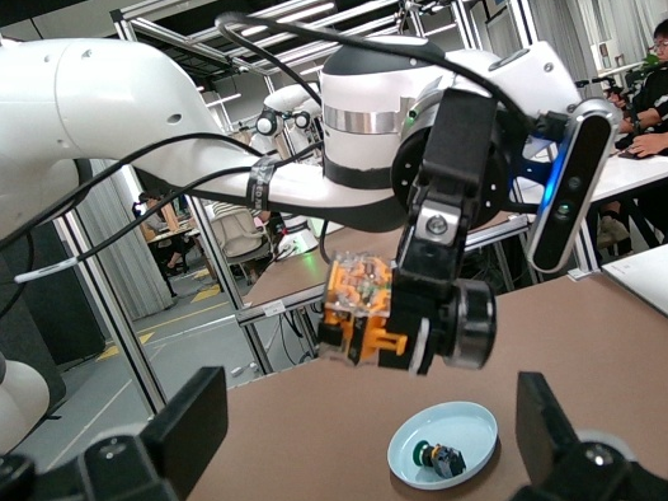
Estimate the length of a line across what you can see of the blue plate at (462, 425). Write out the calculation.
Physical size ≈ 18.4 cm
Opposite edges: (392, 471), (494, 420)
Apparent size = √((494 - 392)² + (471 - 420)²) = 114 px
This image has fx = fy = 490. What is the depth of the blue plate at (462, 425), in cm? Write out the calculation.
Distance from the camera = focal length · physical size / apparent size = 490 · 18.4 / 114 = 79.1 cm
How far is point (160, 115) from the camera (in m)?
0.42
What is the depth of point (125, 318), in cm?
120.6
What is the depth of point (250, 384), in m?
1.26
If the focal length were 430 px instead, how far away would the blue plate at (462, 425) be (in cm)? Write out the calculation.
Distance from the camera = focal length · physical size / apparent size = 430 · 18.4 / 114 = 69.4 cm
